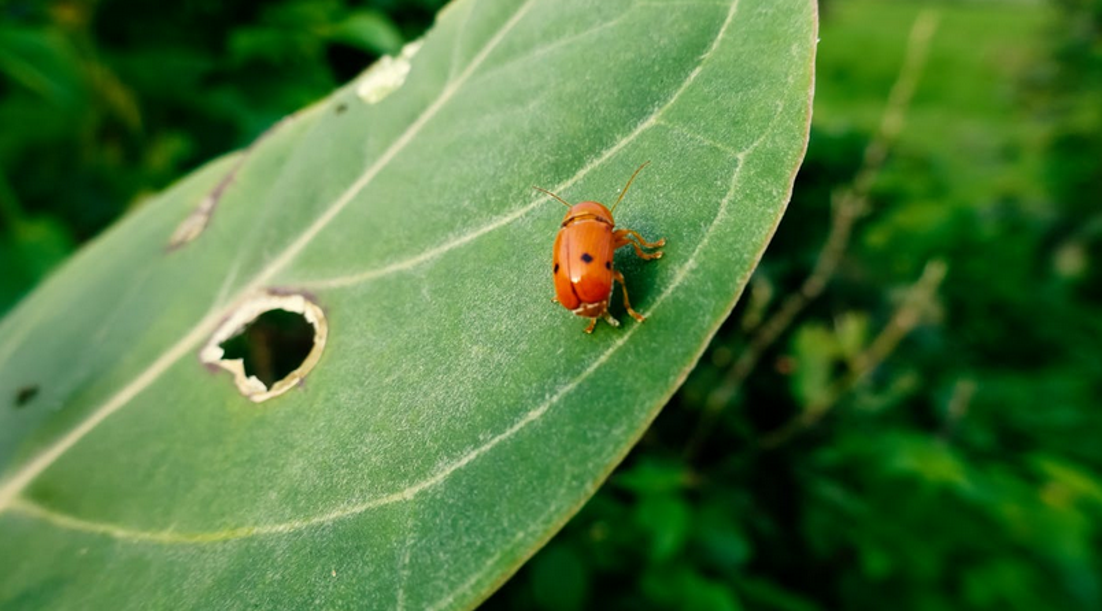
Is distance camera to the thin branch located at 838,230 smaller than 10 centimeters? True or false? False.
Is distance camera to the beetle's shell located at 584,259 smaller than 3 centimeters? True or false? False.
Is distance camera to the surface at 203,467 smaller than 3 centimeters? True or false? False.
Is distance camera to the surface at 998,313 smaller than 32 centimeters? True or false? True.
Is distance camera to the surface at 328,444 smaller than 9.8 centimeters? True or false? True.
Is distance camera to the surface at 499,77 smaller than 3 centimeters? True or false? False.
